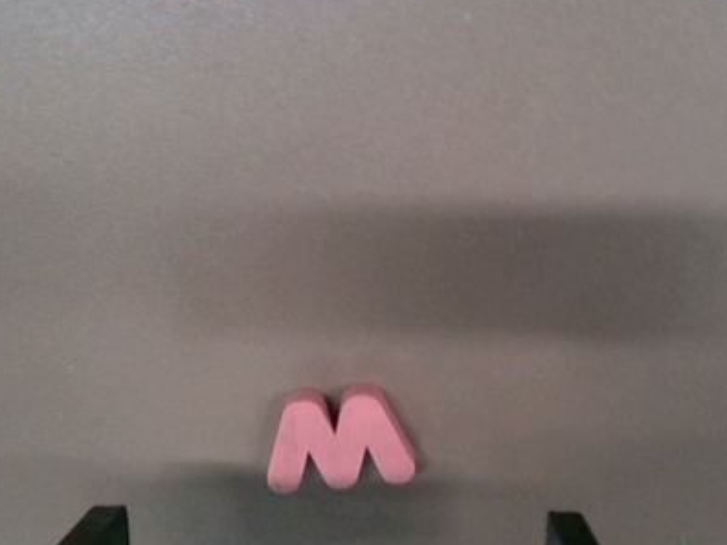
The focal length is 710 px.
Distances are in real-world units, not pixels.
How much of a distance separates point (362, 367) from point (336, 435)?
0.68 inches

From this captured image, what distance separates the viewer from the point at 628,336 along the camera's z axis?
0.169 meters

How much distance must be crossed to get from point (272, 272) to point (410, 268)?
33 mm

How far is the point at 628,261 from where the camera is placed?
0.165 meters

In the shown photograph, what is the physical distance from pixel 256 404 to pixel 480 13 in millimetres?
106

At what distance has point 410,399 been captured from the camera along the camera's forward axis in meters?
0.175

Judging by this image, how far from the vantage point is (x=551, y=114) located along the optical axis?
0.518ft

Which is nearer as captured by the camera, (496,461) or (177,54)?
(177,54)

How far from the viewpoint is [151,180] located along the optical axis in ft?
0.542

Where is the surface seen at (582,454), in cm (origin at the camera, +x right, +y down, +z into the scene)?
(5.5, 4.6, 17.7)

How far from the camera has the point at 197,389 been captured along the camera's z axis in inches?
6.97

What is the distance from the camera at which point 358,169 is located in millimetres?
163

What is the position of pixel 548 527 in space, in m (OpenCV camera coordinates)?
(0.037, 0.051, 0.141)

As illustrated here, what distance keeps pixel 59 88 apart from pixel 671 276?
0.147 metres

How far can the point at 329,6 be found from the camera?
0.155m

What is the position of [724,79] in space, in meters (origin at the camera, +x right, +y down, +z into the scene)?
(0.080, -0.043, 0.154)

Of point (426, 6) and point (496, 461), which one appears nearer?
point (426, 6)

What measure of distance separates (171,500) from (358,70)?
0.117m

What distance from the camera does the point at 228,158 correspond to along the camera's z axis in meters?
0.163

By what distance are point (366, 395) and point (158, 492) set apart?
62 mm
